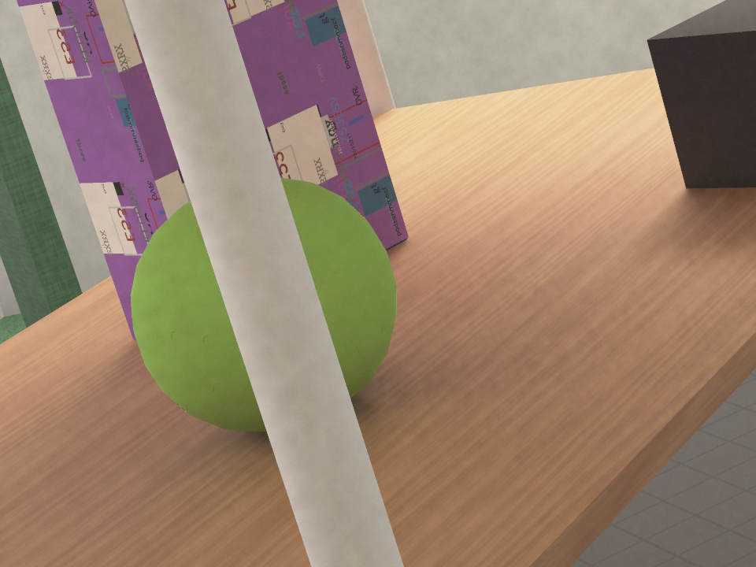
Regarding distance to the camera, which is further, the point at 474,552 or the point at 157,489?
the point at 157,489

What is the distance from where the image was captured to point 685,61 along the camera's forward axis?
2.048 feet

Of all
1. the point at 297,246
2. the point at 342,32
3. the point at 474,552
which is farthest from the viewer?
the point at 342,32

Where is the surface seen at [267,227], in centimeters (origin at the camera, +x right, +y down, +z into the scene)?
(-1.8, -0.9, 35.3)

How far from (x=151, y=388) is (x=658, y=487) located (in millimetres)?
456

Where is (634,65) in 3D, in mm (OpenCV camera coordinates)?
(464, -395, 3918)

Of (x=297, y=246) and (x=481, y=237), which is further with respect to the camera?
(x=481, y=237)

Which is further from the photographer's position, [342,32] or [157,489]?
[342,32]

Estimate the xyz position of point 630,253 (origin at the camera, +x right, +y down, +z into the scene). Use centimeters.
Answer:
(7.0, -0.8, 59.9)

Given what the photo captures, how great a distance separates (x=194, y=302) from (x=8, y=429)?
12.4 cm

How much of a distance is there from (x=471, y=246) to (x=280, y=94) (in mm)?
73

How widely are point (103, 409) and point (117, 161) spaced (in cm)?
7.5

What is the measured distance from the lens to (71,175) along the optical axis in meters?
4.42

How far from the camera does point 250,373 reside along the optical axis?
1.192 feet

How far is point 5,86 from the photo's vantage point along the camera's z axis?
3.33m

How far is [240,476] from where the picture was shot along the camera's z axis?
52.0 cm

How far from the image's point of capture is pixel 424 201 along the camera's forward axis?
0.72 m

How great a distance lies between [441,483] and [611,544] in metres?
0.51

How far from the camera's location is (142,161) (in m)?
0.62

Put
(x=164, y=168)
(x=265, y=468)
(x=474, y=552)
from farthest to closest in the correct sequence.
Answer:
(x=164, y=168) → (x=265, y=468) → (x=474, y=552)

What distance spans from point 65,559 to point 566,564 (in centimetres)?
12.9

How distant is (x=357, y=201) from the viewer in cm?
66.8

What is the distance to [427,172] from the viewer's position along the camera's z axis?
762 mm
